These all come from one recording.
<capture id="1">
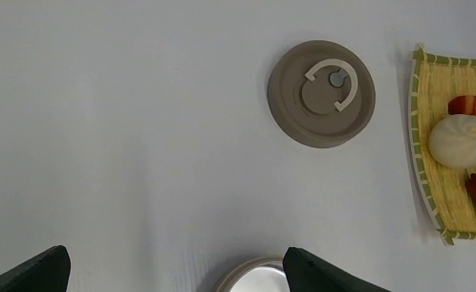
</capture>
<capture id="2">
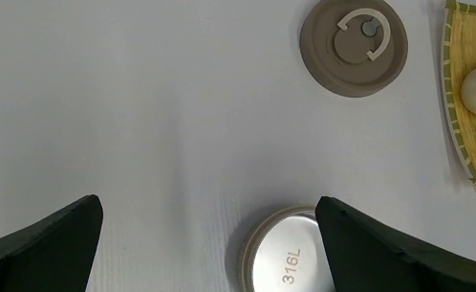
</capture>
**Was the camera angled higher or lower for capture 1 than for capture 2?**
higher

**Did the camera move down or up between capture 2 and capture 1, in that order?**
up

